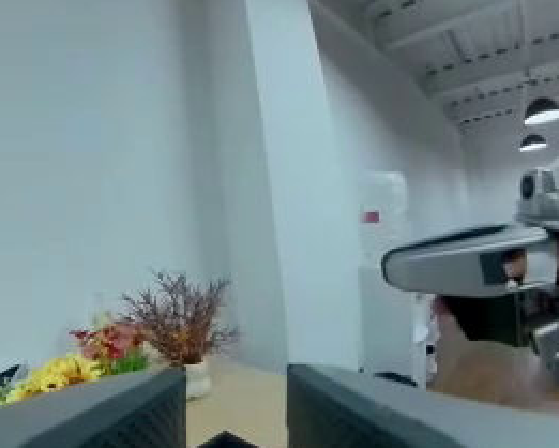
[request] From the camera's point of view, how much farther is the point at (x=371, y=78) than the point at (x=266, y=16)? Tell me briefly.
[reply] Depth difference is 1.56 metres.
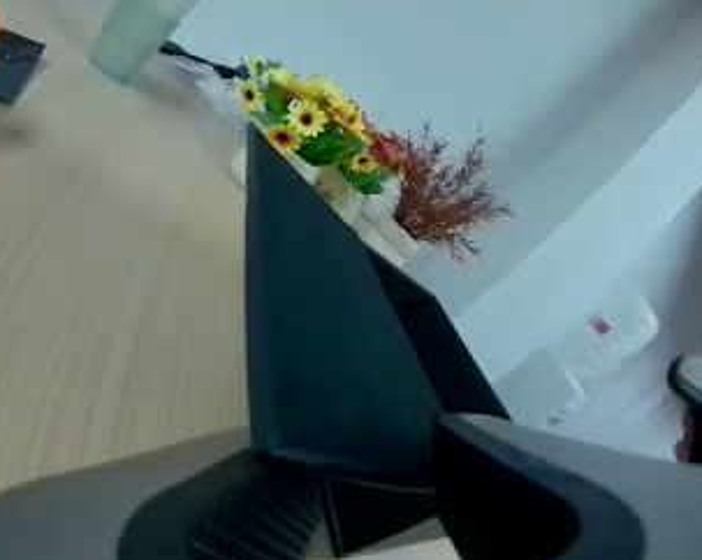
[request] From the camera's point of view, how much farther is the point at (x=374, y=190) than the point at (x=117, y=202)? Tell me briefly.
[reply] Depth difference is 0.37 metres.
